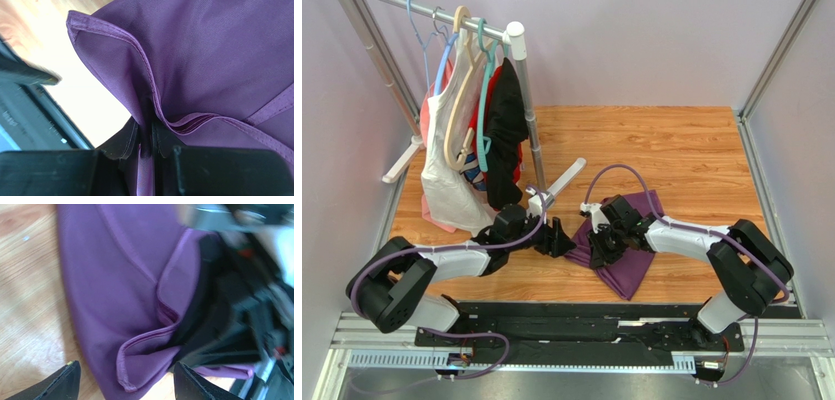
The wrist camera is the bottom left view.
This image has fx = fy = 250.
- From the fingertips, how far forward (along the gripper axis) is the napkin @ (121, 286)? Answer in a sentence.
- The approach-axis offset between the TCP and the napkin @ (121, 286) is 0.101 m.
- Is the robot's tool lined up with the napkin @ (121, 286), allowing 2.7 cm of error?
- Yep.
